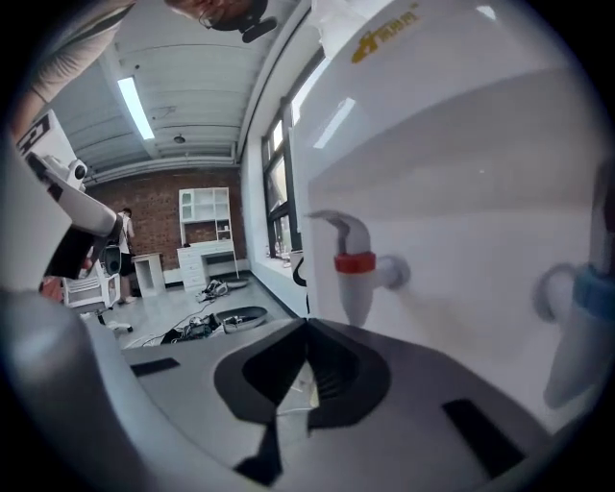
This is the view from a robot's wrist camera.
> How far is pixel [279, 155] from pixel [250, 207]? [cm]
Around 95.8 cm.
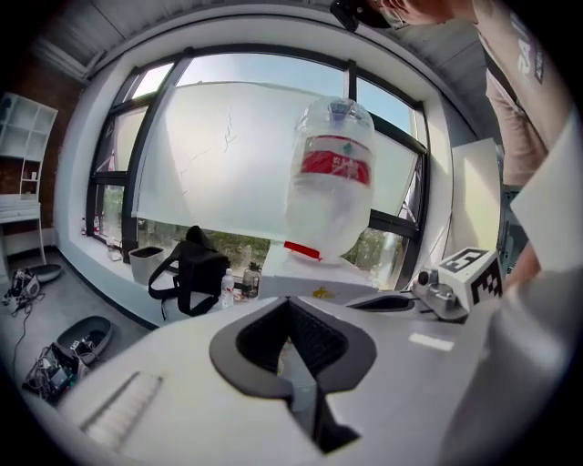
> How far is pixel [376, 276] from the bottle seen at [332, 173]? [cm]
Around 142.9 cm.
